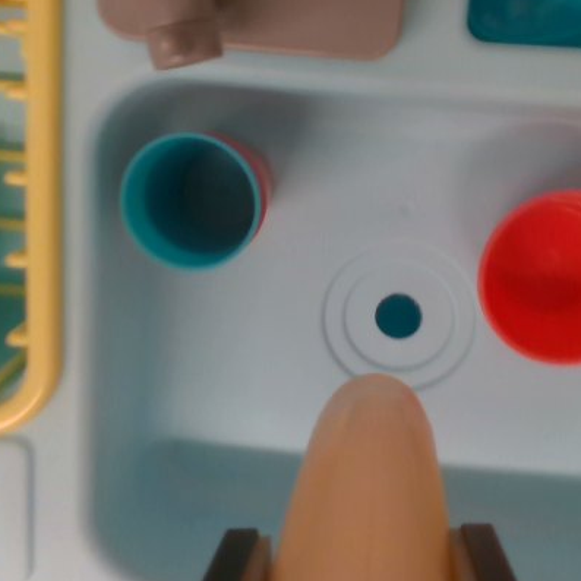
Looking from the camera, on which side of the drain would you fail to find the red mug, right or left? left
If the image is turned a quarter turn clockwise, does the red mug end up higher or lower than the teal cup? lower
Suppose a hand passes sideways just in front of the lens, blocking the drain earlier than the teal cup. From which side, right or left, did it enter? right
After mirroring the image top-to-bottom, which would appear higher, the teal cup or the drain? the drain
